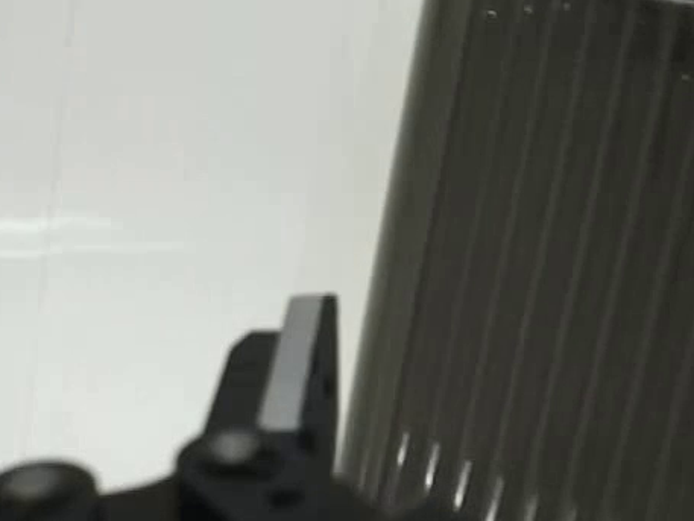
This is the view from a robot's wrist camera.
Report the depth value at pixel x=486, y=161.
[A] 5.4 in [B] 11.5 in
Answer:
[B]
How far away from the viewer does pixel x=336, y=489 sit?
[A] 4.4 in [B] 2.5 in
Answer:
[A]
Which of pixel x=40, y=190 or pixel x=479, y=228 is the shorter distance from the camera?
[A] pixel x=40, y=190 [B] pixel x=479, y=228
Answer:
[B]
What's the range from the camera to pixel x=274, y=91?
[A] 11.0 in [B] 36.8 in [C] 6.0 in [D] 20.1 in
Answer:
[B]
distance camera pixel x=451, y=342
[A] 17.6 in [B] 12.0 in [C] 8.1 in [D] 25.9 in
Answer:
[B]
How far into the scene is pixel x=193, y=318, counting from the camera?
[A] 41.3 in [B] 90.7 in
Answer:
[A]
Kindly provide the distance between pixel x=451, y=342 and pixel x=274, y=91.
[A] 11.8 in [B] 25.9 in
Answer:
[B]
